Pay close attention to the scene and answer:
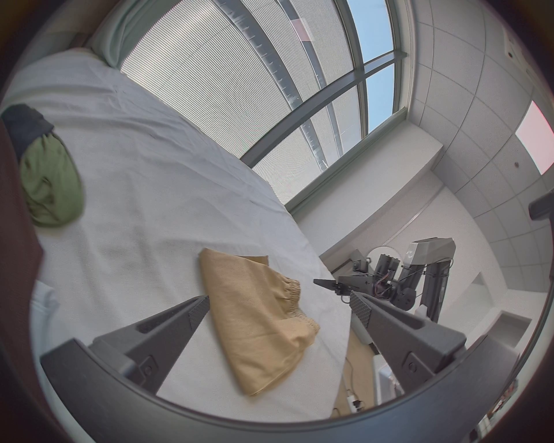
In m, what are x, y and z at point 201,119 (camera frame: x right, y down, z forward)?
(-0.560, -0.762, 0.902)

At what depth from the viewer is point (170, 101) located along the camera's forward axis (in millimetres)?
674

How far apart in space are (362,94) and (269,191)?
5.386 feet

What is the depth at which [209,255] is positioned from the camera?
0.234 metres

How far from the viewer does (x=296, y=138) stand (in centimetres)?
141.0

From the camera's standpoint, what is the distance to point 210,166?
22.88 inches

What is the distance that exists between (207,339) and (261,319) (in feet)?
0.294

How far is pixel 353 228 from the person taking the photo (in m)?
1.824

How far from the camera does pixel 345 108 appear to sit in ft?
4.460

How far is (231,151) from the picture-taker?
1.281 metres

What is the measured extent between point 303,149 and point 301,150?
1.6 centimetres

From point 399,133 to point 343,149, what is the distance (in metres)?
1.030

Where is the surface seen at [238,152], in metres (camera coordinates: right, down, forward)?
(-0.365, -0.669, 1.328)

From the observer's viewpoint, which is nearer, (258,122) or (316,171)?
(258,122)

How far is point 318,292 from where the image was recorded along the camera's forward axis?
0.607m

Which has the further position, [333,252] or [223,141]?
[333,252]

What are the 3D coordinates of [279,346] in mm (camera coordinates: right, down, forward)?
(5, 201, 197)

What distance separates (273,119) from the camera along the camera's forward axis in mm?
1224

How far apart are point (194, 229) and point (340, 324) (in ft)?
2.328

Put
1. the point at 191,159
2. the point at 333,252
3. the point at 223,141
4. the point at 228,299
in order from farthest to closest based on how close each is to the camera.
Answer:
the point at 333,252
the point at 223,141
the point at 191,159
the point at 228,299

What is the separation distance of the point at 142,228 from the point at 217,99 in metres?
1.133

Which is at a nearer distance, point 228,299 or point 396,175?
point 228,299

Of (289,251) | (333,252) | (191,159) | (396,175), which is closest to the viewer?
(191,159)
